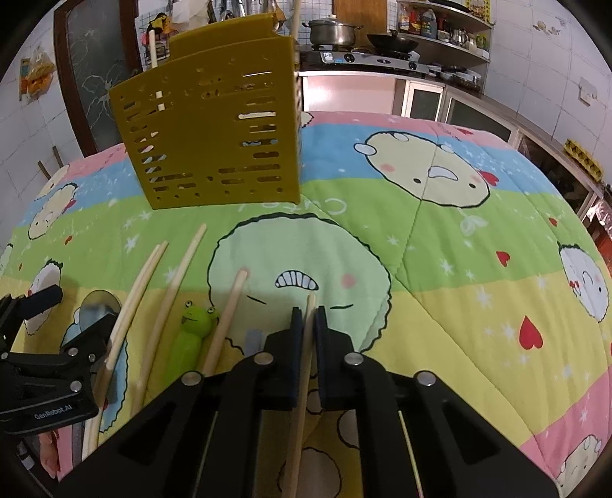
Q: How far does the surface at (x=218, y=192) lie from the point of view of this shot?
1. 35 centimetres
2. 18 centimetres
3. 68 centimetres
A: 2. 18 centimetres
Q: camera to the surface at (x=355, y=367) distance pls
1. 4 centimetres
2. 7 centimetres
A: 2. 7 centimetres
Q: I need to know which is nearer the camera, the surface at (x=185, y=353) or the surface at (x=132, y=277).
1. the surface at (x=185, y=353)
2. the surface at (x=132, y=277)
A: 1. the surface at (x=185, y=353)
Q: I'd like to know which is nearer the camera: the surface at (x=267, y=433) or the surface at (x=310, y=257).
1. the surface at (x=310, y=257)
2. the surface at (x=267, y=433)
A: 2. the surface at (x=267, y=433)
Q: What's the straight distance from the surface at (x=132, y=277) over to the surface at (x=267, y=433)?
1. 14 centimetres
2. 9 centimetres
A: 1. 14 centimetres
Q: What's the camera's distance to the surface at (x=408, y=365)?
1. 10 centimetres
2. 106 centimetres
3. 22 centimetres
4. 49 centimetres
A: 1. 10 centimetres
